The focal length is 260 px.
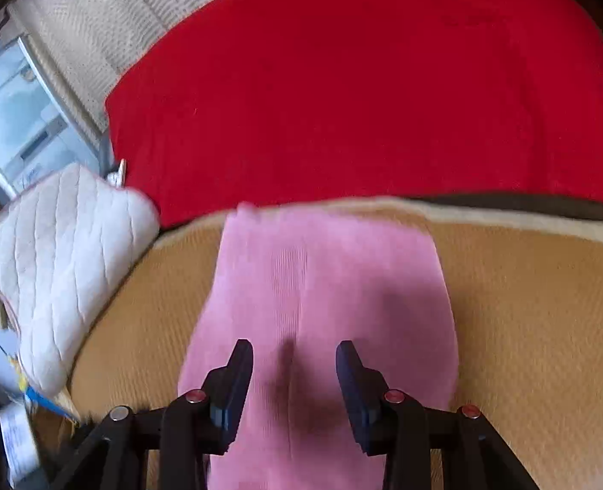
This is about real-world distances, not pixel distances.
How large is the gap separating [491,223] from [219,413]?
0.375 m

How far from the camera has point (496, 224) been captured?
0.949ft

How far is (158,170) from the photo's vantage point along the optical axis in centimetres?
62.8

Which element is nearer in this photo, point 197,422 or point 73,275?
point 197,422

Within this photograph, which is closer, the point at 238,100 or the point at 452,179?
the point at 452,179

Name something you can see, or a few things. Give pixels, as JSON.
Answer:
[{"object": "pink garment", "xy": [321, 283]}, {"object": "window", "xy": [13, 120]}]

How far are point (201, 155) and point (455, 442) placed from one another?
62.4 cm

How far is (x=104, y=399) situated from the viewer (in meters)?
0.295

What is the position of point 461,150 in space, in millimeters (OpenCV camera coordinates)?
(231, -143, 314)

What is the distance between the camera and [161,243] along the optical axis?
572mm

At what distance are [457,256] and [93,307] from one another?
2.247 ft

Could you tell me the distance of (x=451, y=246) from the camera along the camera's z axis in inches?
11.62

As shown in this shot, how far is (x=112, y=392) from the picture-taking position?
0.298m

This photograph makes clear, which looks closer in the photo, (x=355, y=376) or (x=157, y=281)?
(x=355, y=376)

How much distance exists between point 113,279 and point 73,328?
0.158 m

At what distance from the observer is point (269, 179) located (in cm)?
48.6

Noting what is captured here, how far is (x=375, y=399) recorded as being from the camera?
0.074 meters

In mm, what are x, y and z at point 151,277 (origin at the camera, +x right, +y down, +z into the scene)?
(-312, 61, 484)
